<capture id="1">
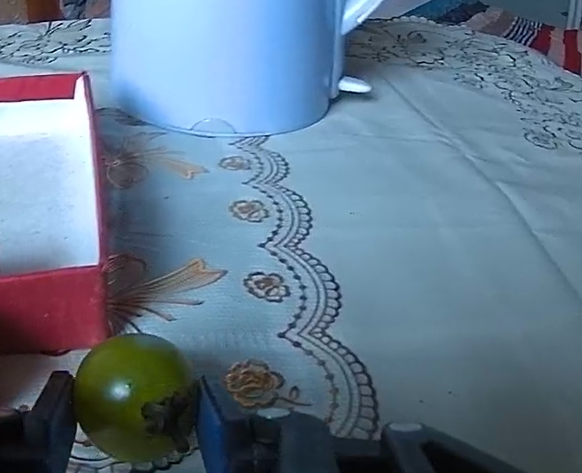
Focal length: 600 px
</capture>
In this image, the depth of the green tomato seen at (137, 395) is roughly 0.13 m.
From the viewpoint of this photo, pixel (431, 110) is 0.44 m away.
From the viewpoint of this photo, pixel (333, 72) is 0.40 m away.
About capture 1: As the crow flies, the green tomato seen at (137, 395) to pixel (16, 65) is 0.41 m.
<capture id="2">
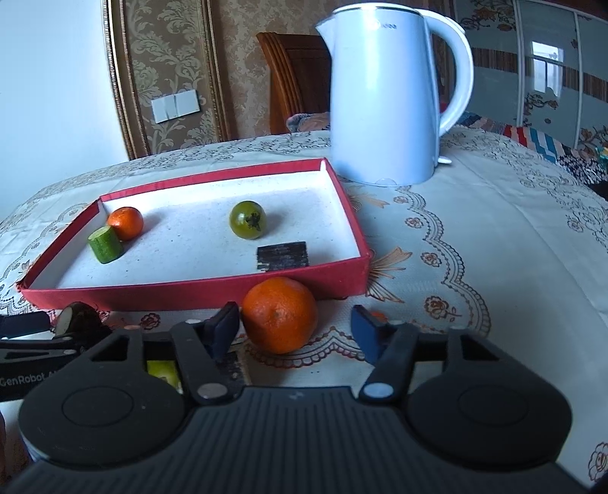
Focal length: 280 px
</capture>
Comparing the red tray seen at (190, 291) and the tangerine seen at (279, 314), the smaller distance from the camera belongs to the tangerine.
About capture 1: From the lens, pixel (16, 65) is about 0.44 m away.
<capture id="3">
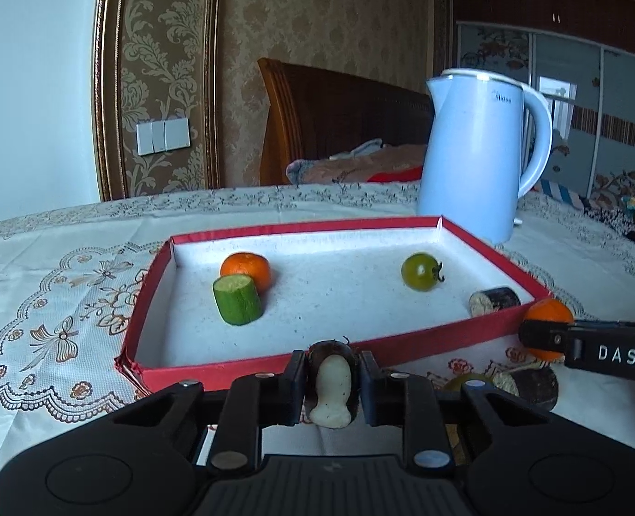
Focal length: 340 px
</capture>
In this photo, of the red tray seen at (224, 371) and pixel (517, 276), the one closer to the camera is the red tray seen at (224, 371).
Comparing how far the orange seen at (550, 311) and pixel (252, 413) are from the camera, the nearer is pixel (252, 413).
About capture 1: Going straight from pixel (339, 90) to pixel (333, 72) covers 0.02 m.
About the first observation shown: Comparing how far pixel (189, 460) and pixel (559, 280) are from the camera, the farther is pixel (559, 280).
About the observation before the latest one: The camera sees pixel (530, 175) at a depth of 0.34 m.
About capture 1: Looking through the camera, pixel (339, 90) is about 0.42 m away.
